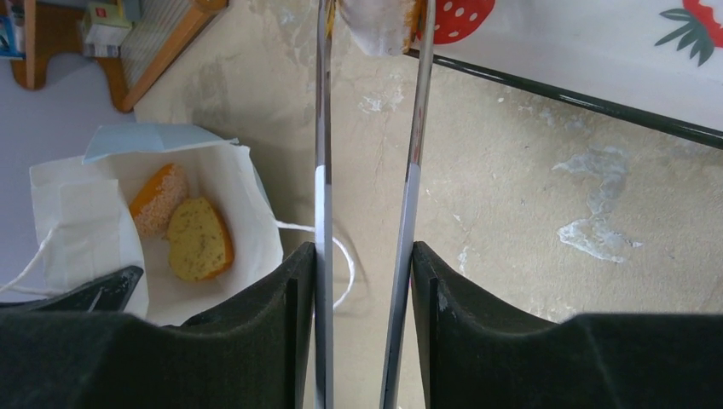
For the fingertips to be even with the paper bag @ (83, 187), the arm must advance 11.8 centimeters.
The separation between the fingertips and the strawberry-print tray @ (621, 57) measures 14.3 centimeters.
